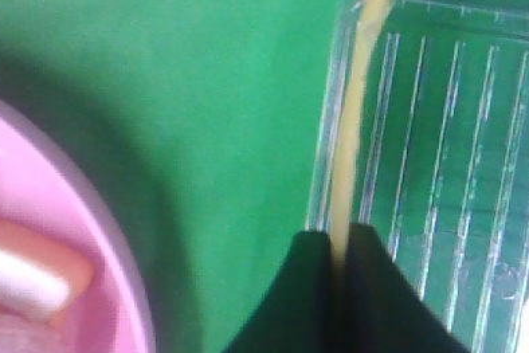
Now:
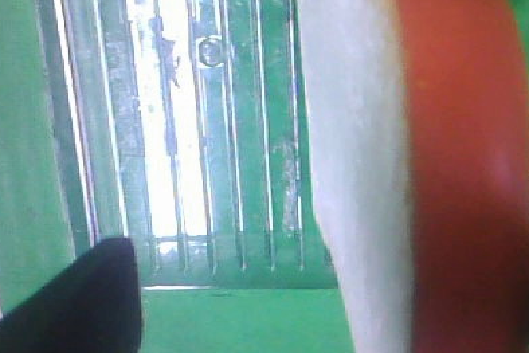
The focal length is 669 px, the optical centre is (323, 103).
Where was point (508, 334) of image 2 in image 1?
moved
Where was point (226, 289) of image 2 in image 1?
out of view
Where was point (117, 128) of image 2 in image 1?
hidden
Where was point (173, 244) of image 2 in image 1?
out of view
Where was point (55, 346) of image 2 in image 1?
on the gripper
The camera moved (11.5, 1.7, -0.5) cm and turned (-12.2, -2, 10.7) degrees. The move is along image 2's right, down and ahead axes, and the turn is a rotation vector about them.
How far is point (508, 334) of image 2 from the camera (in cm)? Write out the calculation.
Same point in image 1: it moved, so can't triangulate
Estimated depth ≈ 9.7 cm
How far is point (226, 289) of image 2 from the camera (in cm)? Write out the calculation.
Same point in image 1: out of view, so can't triangulate
Estimated depth ≈ 26.7 cm
